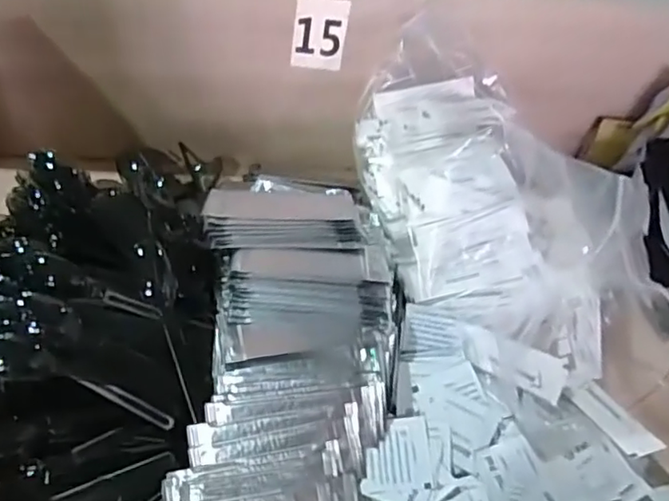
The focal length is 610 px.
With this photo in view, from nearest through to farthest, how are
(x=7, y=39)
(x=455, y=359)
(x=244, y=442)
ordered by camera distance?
(x=244, y=442), (x=455, y=359), (x=7, y=39)

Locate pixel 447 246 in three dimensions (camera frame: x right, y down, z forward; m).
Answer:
(0.091, -0.003, 0.505)

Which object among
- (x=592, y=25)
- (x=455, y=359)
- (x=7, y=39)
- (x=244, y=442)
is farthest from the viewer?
(x=592, y=25)

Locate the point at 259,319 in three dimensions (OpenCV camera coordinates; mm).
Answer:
(-57, 52, 454)

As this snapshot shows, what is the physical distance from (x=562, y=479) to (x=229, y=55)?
0.485 metres

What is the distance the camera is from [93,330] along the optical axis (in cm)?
42.3

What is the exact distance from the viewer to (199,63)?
2.003 ft

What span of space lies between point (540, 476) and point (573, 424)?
0.059 metres

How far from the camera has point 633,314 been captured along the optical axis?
1.860ft

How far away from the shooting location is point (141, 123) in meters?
0.634

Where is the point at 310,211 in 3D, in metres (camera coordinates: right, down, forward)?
(-0.020, -0.033, 0.509)

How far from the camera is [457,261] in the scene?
19.79 inches

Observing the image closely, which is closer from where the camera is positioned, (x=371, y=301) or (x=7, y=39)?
(x=371, y=301)

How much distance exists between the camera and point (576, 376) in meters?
0.524

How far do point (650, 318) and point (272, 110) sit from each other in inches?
16.41

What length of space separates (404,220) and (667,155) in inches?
10.90

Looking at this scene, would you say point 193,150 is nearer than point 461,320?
No

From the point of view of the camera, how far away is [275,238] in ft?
1.589

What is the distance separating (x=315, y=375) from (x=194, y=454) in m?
0.105

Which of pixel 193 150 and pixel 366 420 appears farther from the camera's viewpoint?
pixel 193 150

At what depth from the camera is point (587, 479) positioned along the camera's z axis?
45.2 centimetres

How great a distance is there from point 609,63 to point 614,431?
1.362 ft

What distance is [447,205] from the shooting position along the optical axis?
510 millimetres
